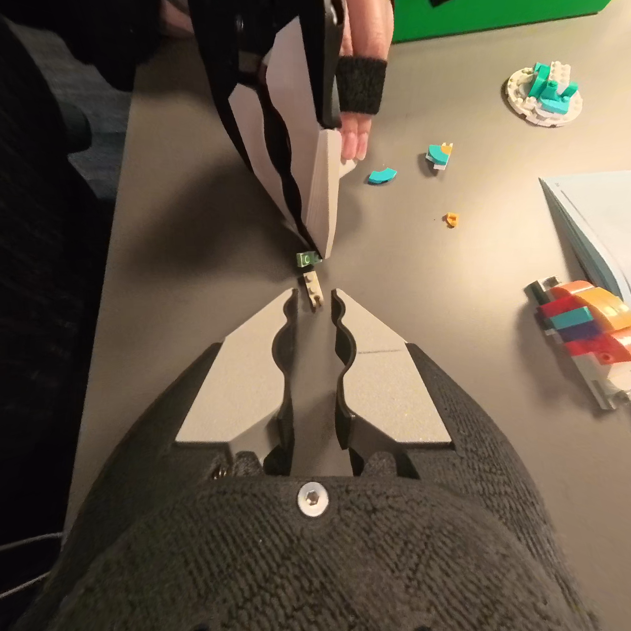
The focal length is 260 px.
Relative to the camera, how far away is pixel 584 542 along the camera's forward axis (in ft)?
0.43

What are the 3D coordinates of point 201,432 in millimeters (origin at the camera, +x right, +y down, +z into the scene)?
(-28, 29, 66)

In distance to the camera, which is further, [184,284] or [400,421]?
[184,284]

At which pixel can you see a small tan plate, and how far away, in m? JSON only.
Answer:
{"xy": [313, 287], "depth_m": 0.158}

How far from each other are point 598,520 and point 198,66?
0.40 meters

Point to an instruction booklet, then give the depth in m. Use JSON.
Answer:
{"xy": [601, 218], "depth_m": 0.181}

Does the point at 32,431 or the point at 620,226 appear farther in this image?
the point at 620,226

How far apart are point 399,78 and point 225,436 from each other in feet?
0.97

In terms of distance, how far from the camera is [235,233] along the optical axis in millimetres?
174

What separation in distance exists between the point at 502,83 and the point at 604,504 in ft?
1.03

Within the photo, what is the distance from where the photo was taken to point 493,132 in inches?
8.35

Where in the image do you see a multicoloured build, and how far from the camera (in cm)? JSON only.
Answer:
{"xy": [587, 327], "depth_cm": 14.3}

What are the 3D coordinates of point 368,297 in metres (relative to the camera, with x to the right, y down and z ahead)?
(0.033, -0.011, 0.165)

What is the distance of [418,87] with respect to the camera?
223 millimetres

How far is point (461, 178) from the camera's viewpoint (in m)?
0.20

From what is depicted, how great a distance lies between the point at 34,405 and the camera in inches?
5.26

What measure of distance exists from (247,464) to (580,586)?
18.2 centimetres

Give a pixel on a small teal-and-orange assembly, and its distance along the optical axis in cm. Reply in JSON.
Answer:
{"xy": [438, 156], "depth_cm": 19.1}

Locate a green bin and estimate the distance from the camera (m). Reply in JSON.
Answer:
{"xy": [478, 17], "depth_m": 0.240}

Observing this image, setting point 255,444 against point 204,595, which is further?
point 255,444

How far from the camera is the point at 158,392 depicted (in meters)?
0.14

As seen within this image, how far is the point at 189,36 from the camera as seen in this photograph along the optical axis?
0.22 m

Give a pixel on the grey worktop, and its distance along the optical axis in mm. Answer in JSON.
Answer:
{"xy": [409, 273], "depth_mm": 171}
